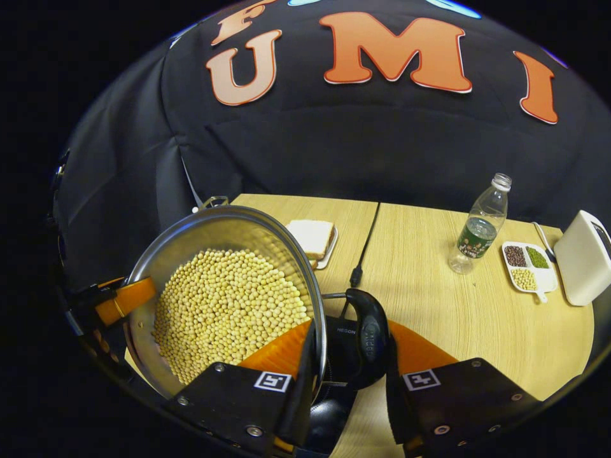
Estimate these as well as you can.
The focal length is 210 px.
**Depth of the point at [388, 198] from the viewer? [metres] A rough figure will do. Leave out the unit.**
0.64

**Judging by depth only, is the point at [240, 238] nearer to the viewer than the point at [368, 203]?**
yes

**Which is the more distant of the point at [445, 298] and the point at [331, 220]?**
point at [331, 220]

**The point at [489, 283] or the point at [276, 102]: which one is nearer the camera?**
point at [489, 283]

